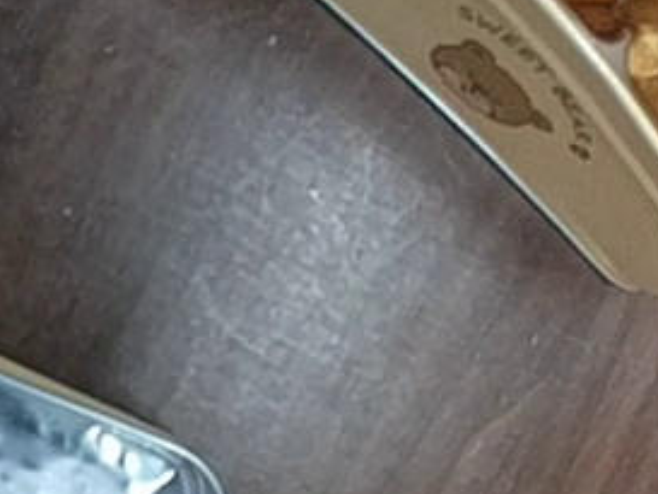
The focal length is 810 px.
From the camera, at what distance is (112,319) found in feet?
0.512

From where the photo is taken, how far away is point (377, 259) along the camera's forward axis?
0.179m

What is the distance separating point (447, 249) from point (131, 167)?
0.244 feet

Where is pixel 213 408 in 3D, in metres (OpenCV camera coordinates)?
(-0.024, 0.034, 0.168)

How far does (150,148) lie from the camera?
6.11 inches

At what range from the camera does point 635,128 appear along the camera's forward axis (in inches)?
5.32

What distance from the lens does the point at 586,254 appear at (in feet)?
0.647

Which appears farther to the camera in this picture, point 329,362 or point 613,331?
point 613,331

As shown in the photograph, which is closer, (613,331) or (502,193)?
(502,193)

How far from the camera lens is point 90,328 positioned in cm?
15.5

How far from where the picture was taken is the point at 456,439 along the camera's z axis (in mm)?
196

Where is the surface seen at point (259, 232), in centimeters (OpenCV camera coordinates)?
(-1.4, -0.3, 16.7)

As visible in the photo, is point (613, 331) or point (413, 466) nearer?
point (413, 466)

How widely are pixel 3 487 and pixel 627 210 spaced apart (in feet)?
0.456

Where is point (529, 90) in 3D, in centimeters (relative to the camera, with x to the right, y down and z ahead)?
(3.8, -3.0, 14.9)

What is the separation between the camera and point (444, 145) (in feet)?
0.599

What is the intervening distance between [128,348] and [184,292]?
1.6 centimetres

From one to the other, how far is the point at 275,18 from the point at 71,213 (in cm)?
5.7

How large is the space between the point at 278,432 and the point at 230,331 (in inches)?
1.04

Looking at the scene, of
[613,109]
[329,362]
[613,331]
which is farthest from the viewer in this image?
[613,331]

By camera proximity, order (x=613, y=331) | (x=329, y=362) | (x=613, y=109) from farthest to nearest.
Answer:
(x=613, y=331) → (x=329, y=362) → (x=613, y=109)

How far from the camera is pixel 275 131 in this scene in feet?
0.543

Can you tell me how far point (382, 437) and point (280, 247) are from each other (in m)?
0.053
